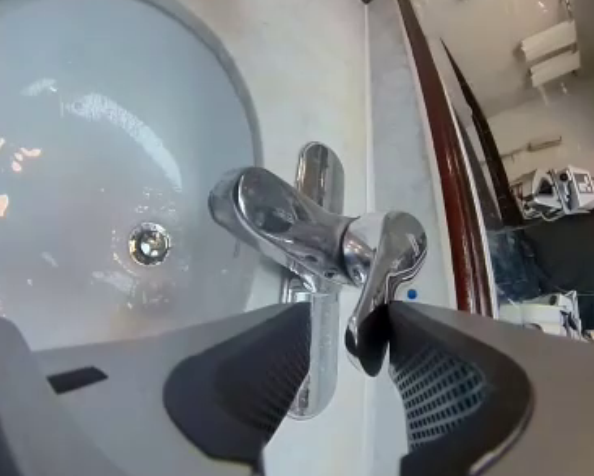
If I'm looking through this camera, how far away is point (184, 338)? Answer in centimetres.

8.1 centimetres

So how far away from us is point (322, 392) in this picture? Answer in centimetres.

21.8 centimetres

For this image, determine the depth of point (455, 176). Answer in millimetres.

220 millimetres

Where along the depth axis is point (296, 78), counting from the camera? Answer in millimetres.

269 millimetres

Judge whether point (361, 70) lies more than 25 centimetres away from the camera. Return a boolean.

true

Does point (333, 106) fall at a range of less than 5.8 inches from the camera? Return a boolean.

false

